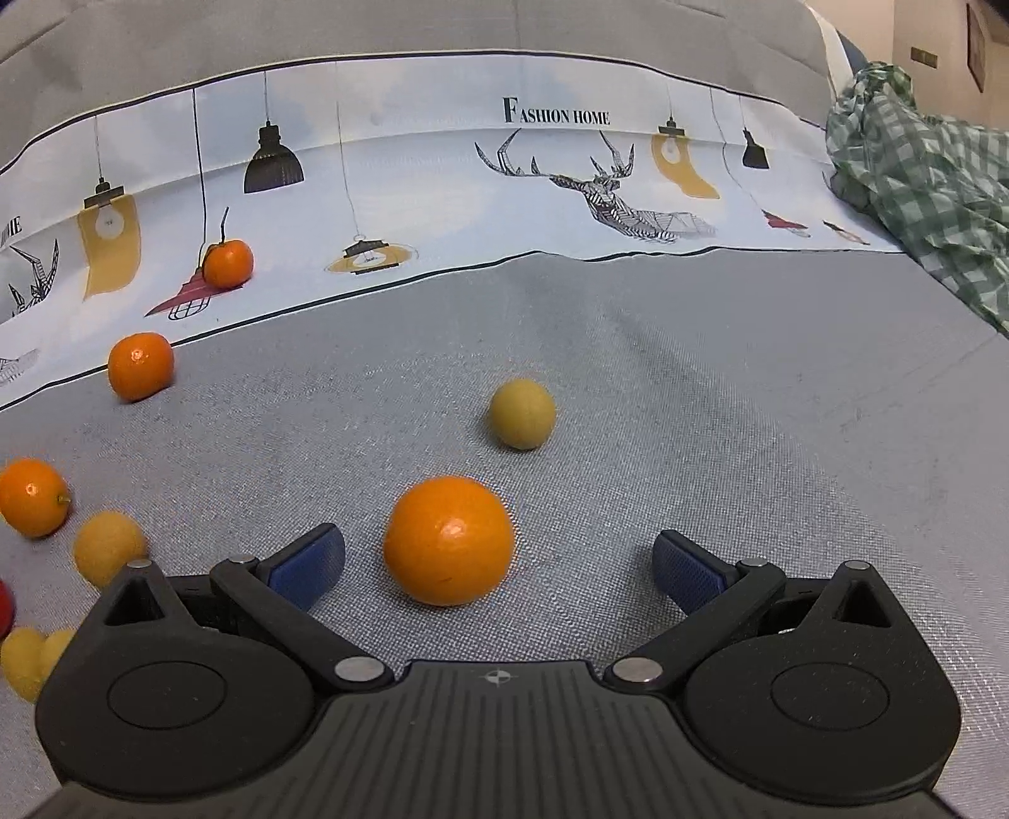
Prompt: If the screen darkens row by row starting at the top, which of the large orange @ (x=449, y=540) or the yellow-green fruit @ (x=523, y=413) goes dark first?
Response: the yellow-green fruit

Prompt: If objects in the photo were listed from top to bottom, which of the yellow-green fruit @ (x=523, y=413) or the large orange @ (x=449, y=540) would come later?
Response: the large orange

